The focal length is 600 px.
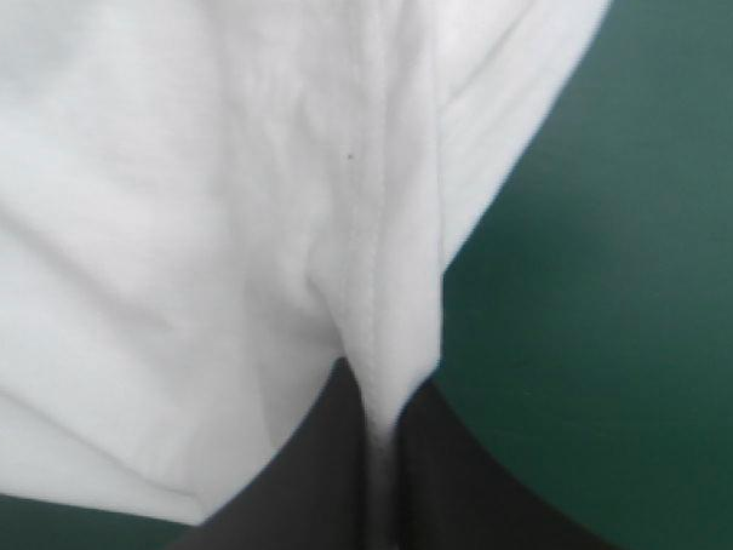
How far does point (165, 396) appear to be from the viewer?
20.5 cm

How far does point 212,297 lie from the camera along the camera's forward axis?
0.637 feet

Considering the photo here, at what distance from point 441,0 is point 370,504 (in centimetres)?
12.4

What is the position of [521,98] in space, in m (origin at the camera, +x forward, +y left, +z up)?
(0.169, -0.044, 0.050)

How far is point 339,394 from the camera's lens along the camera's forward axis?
10.1 cm

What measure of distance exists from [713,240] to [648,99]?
4.6 centimetres

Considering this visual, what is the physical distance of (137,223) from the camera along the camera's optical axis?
0.624 feet

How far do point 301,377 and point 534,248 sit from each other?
3.25 inches

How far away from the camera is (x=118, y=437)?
0.680ft

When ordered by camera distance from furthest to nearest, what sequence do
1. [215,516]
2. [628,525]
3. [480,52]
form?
[628,525] → [480,52] → [215,516]

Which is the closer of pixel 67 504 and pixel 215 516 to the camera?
pixel 215 516

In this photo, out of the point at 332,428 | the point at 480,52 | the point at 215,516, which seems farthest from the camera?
the point at 480,52

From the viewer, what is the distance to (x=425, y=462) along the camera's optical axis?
0.082 m

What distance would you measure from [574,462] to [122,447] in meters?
0.150

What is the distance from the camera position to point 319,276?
0.176 metres

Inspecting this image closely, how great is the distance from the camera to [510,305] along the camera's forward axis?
0.621ft

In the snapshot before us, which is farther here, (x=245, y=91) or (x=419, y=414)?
(x=245, y=91)

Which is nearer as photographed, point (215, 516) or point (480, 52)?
point (215, 516)

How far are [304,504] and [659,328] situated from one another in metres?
0.149

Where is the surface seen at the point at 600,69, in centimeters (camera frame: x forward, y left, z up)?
(16.7, -6.6, 5.8)

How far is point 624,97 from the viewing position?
0.169 m

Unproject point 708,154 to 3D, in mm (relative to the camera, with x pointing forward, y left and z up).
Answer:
(170, -97, 34)

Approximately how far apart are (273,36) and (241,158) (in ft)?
0.119
